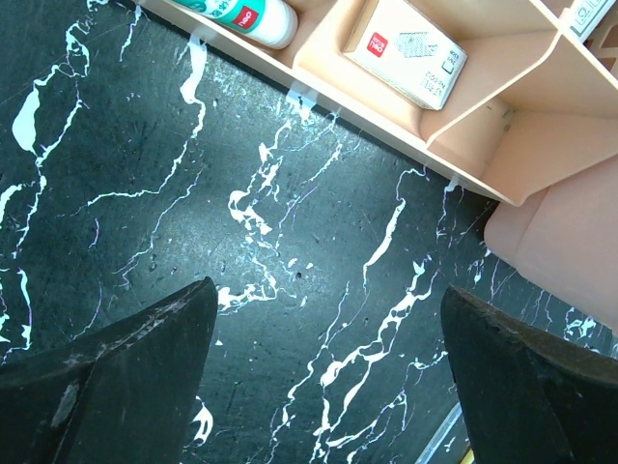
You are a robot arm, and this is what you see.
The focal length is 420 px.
the peach file holder at (553, 105) z distance from camera: 240mm.
sideways offset of the peach file holder at (553, 105) from fingertips: 130mm to the right.
